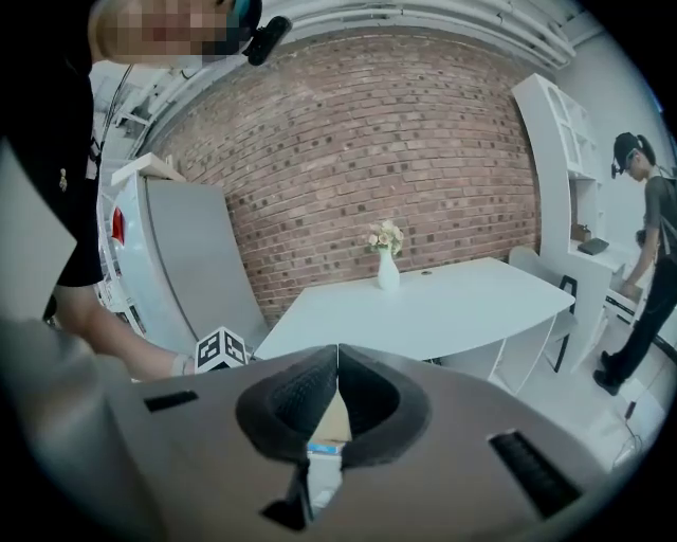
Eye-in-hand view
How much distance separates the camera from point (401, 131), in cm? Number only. 67.1
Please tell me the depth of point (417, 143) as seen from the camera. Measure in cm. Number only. 68.0
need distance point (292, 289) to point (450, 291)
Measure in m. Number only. 0.882
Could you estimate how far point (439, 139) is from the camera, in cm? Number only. 65.1
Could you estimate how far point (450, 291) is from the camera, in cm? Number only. 58.3
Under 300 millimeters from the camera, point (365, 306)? No
